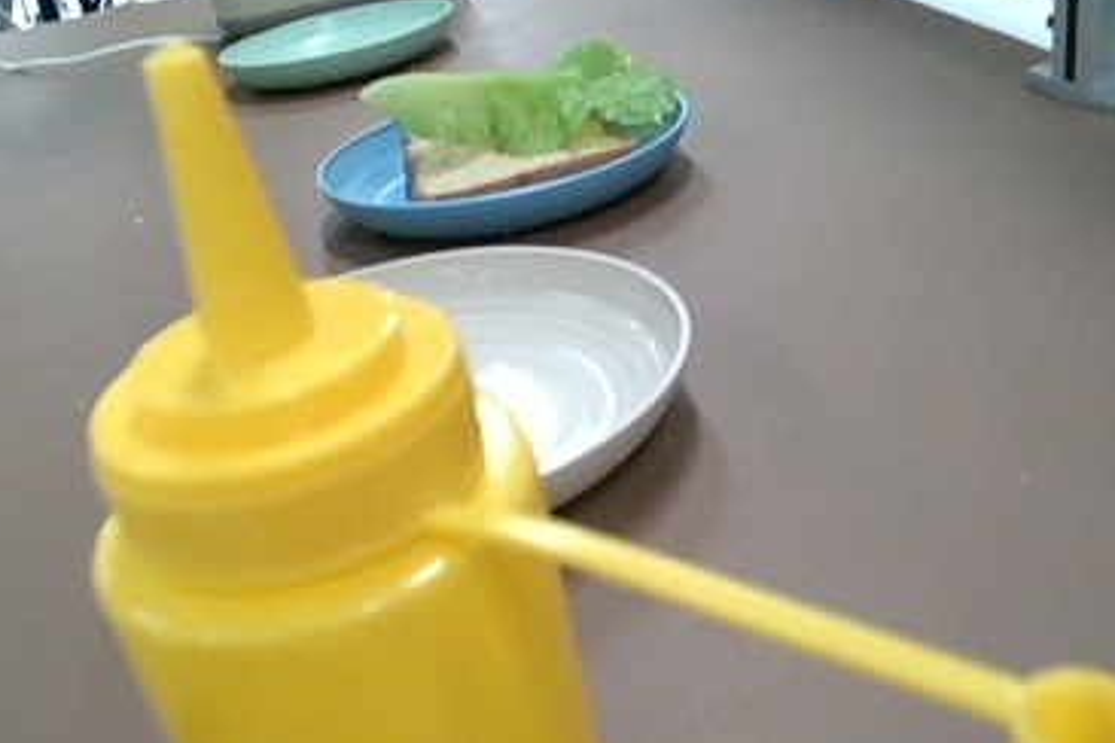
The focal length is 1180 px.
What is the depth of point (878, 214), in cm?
50.7
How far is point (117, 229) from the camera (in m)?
0.691
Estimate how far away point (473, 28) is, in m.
1.012
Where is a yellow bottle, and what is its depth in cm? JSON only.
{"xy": [361, 677], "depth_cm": 10.9}
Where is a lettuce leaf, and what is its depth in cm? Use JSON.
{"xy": [516, 114], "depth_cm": 60.9}
